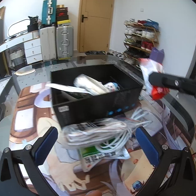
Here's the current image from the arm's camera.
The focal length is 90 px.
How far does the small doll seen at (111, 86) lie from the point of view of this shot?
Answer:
It's about 9.4 in away.
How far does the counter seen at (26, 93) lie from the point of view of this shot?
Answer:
It's about 9.1 in away.
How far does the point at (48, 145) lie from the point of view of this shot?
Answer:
It's about 3.0 in away.
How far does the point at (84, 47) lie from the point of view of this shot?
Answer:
It's about 86.9 in away.
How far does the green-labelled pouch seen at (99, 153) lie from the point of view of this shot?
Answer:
It's about 4.8 in away.
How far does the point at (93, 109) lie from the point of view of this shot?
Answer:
It's about 5.8 in away.
